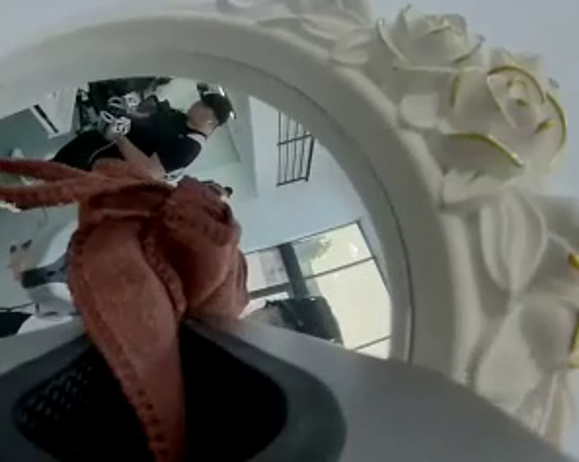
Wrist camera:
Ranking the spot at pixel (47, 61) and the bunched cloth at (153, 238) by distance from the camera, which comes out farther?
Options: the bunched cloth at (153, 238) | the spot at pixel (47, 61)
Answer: the spot at pixel (47, 61)
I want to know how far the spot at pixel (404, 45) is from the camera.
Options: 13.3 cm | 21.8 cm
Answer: 13.3 cm
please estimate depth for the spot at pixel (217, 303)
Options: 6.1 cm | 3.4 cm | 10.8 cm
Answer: 10.8 cm
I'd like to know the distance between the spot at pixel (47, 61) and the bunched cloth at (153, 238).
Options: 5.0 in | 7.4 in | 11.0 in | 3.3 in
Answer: 11.0 in
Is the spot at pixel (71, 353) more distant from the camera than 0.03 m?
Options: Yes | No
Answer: Yes
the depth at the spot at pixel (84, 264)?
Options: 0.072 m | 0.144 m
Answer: 0.072 m
